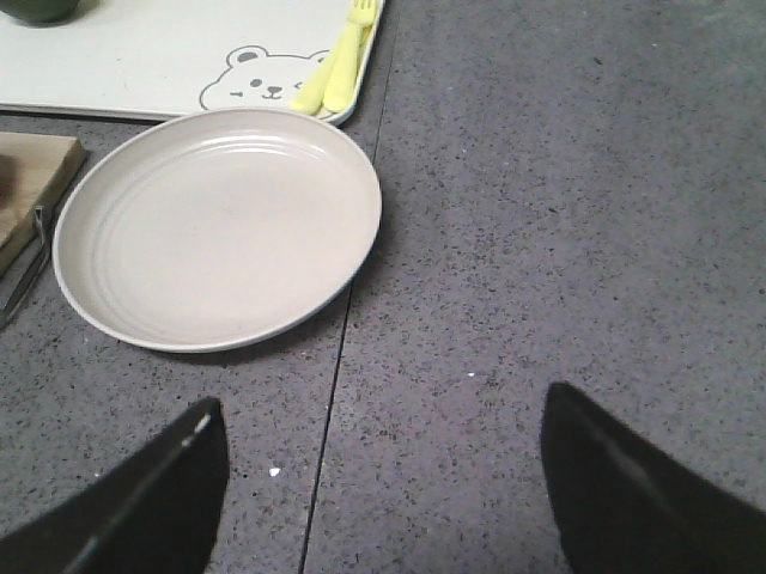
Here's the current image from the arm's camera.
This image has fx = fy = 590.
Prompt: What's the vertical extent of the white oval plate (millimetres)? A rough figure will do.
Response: about 25 millimeters

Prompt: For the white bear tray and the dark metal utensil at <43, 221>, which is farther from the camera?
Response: the white bear tray

